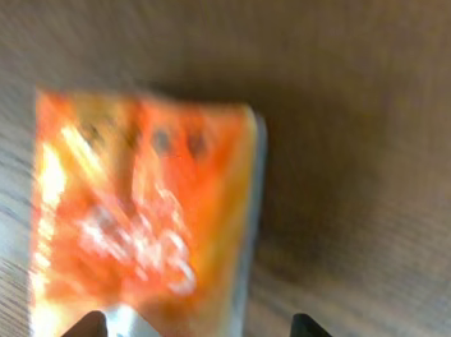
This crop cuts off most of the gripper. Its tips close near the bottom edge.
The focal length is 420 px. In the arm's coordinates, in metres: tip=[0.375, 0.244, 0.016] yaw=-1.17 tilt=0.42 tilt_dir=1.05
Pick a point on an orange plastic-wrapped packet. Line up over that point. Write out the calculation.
Orange plastic-wrapped packet: at (150, 160)
Spot straight below the gripper: (194, 334)
Offset right in the image ≈ -0.009 m
Offset up in the image ≈ 0.041 m
Image right, in the arm's axes = (cos(yaw), sin(yaw)) = (cos(-1.17), sin(-1.17)) = (0.390, -0.921)
Image up, in the arm's axes = (-sin(yaw), cos(yaw)) = (0.921, 0.390)
Move = offset right * image right + offset up * image up = -0.009 * (0.390, -0.921) + 0.041 * (0.921, 0.390) = (0.034, 0.024) m
Target = tip + move = (0.375, 0.244) + (0.034, 0.024) = (0.409, 0.268) m
Length of the move = sqrt(0.034^2 + 0.024^2) = 0.042 m
Lined up before moving (within 0.02 m)? 0.042 >= 0.02, so no
